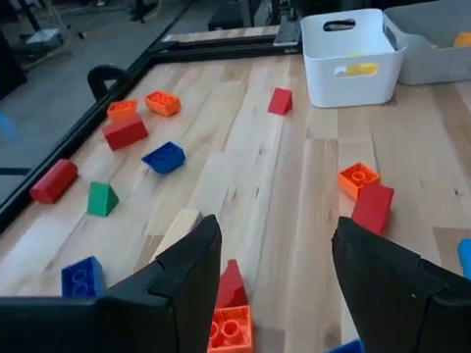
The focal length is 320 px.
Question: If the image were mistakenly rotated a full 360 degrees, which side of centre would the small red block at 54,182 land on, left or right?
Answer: Left

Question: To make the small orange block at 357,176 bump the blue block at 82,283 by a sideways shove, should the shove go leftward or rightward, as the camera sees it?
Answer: Leftward

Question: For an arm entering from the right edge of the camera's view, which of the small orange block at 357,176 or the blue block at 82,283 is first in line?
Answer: The small orange block

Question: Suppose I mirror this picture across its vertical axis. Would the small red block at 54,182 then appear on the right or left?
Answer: Right

